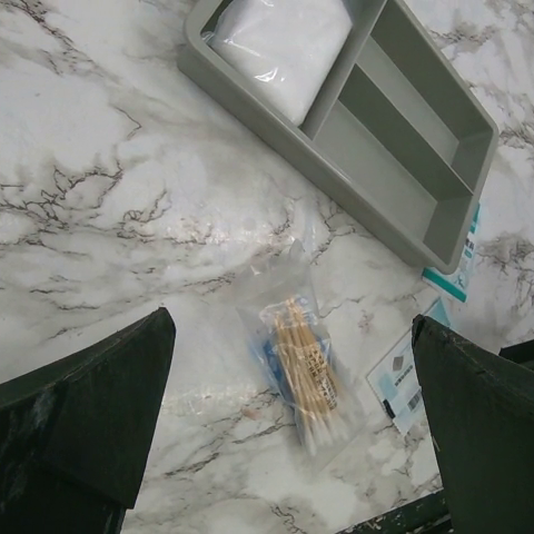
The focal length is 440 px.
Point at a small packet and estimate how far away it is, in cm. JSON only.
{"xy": [277, 308], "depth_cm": 26.8}
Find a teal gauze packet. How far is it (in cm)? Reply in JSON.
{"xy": [455, 283], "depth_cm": 37.3}
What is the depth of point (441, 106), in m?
0.358
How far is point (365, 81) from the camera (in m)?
0.279
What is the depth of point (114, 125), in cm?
21.9
